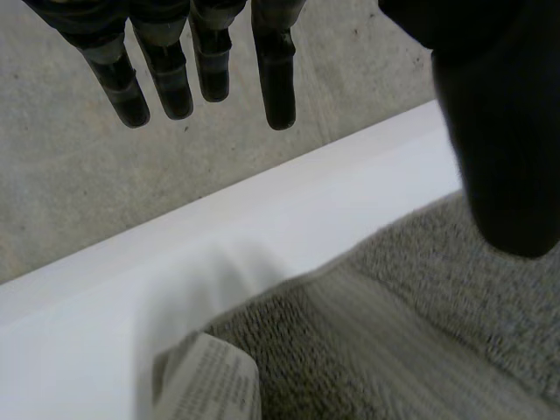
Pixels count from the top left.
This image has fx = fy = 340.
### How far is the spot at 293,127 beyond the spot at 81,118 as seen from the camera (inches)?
Roughly 4.4 inches.

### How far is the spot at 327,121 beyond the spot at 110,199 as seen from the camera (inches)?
Roughly 3.9 inches.

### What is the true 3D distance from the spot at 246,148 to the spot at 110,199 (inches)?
Roughly 8.0 inches.

